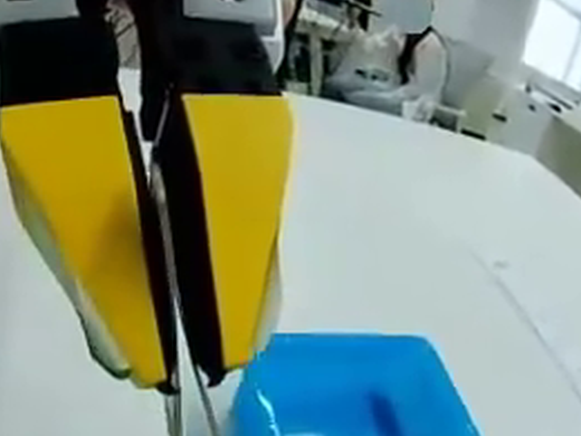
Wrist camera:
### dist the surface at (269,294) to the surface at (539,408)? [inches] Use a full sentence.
The direct distance between the surface at (269,294) and the surface at (539,408) works out to 14 inches.

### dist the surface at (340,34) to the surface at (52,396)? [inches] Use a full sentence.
The direct distance between the surface at (340,34) and the surface at (52,396) works out to 91 inches.

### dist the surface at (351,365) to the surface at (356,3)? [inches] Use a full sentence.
The direct distance between the surface at (351,365) and the surface at (356,3) works out to 75 inches.

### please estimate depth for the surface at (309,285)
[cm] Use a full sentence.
The range from the camera to the surface at (309,285) is 38 centimetres.

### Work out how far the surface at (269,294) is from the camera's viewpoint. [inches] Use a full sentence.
Measured from the camera, the surface at (269,294) is 3 inches away.

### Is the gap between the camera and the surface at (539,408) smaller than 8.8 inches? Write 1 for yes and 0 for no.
0

